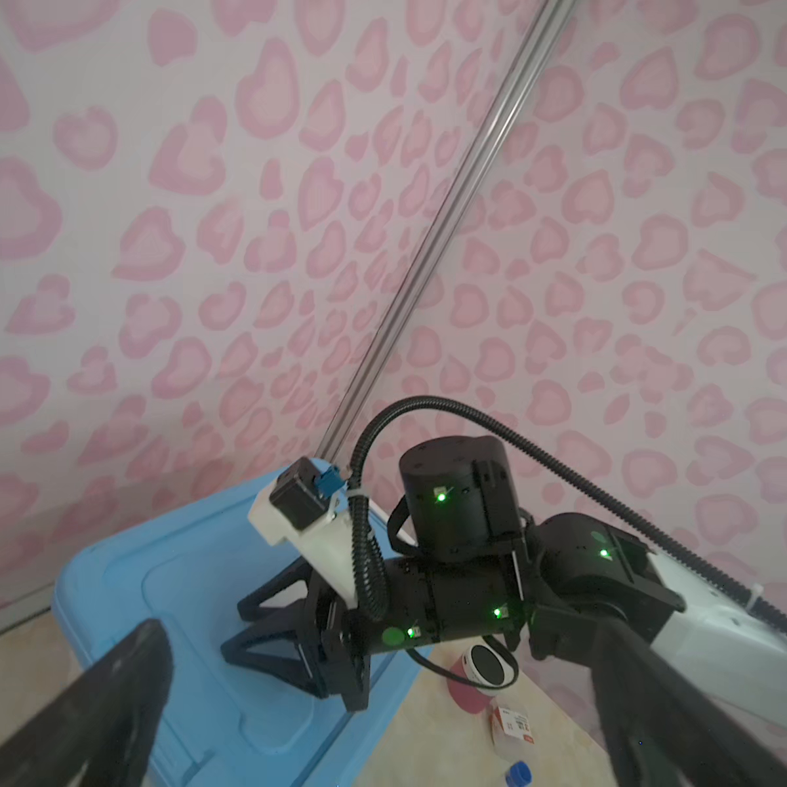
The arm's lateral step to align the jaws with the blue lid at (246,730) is 3.3 in left.
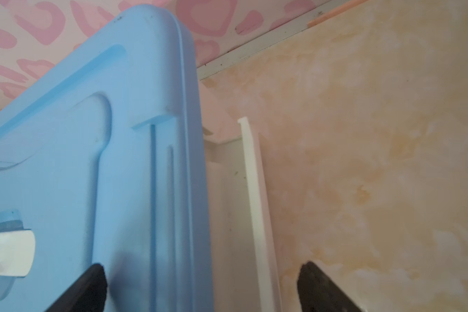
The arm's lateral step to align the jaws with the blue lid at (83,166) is 2.4 in left.
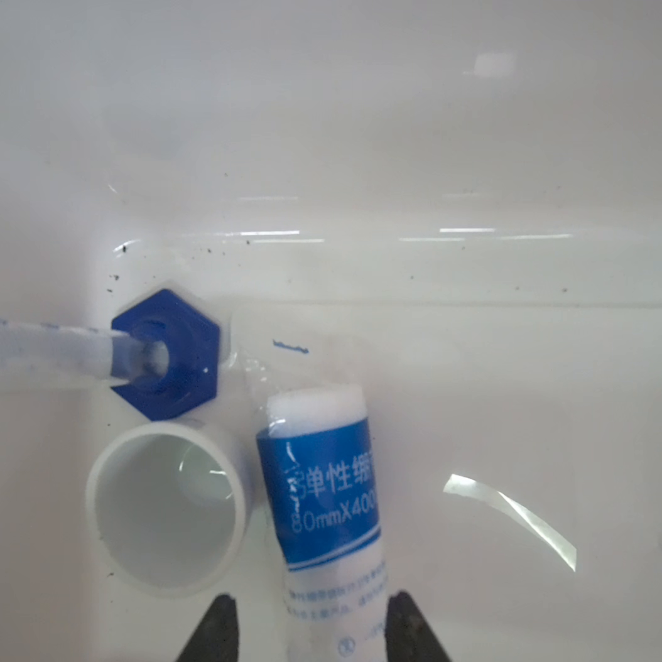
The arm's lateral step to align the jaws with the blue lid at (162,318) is 1.9 in left.
